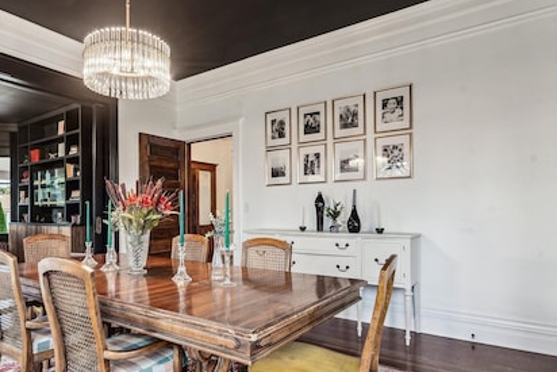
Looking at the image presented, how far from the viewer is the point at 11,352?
1792 millimetres

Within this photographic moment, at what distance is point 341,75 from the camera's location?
4229 mm

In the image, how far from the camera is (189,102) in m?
5.32

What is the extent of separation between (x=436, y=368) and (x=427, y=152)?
6.02 ft

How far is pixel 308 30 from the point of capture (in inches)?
159

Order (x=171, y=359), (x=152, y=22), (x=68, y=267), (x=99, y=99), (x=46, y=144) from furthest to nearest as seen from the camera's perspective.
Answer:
(x=46, y=144) > (x=99, y=99) > (x=152, y=22) > (x=171, y=359) > (x=68, y=267)

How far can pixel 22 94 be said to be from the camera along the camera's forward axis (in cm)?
496

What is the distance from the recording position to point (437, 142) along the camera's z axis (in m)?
3.75

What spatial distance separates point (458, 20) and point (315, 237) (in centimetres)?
225

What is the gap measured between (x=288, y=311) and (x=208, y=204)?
6324mm

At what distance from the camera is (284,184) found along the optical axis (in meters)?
4.50

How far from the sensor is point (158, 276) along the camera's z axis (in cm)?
216

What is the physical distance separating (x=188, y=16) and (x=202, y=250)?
2.17m

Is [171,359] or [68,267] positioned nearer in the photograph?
[68,267]

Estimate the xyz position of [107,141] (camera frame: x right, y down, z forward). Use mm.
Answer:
(-2082, -542, 4433)

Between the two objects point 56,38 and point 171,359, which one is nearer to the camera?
point 171,359

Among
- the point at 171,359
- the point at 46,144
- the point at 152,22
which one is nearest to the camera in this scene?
the point at 171,359

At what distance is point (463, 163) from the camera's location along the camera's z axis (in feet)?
11.9

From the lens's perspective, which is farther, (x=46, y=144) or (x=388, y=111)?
(x=46, y=144)

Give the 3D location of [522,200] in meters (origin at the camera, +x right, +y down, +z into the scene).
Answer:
(1.88, 0.12, 3.42)

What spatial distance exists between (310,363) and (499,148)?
8.76 feet

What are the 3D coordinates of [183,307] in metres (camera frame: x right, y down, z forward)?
(-0.38, 0.48, 1.48)

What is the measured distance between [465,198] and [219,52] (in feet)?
9.52
